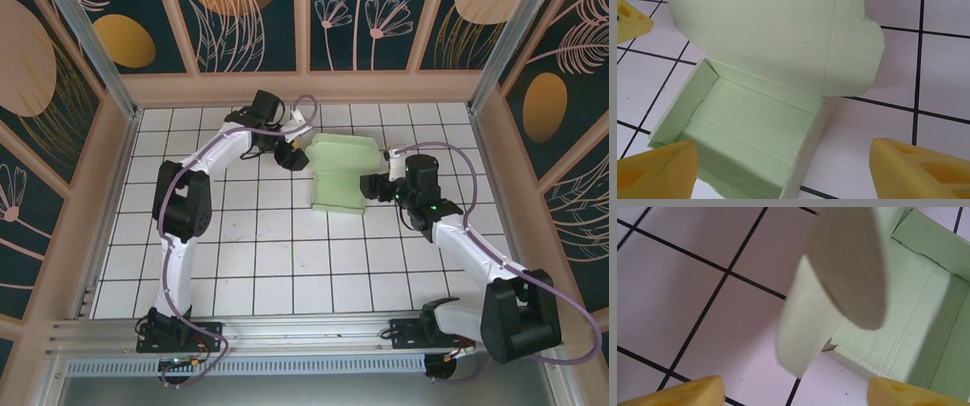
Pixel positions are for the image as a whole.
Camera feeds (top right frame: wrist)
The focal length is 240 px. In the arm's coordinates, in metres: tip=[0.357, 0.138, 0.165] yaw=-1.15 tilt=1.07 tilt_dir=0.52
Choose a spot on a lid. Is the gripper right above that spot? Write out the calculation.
Lid: at (753, 32)
Where the gripper would land: (813, 193)
Offset right in the image ~ -0.036 m
Offset up in the image ~ 0.120 m
Image right, in the arm's axes = (cos(yaw), sin(yaw)) = (cos(-1.15), sin(-1.15)) = (0.408, -0.913)
Image up, in the arm's axes = (-sin(yaw), cos(yaw)) = (0.913, 0.408)
Move = offset right * image right + offset up * image up = -0.036 * (0.408, -0.913) + 0.120 * (0.913, 0.408) = (0.095, 0.082) m
Goal = tip + move = (0.357, 0.138) + (0.095, 0.082) = (0.452, 0.220) m
Length of the move = sqrt(0.095**2 + 0.082**2) = 0.125 m
Lined up (within 0.02 m)? 0.125 >= 0.02, so no
